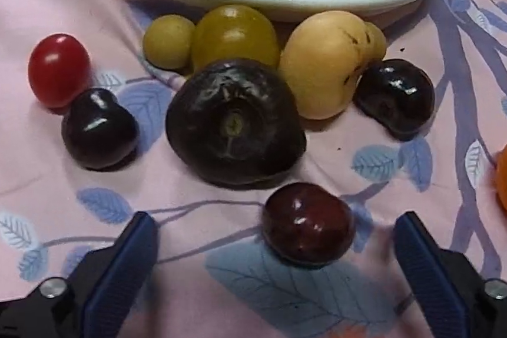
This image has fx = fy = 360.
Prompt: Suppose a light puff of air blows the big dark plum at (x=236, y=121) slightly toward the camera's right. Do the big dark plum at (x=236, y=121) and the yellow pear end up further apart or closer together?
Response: closer together

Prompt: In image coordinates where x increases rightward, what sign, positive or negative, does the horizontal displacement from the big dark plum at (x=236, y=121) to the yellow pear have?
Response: positive

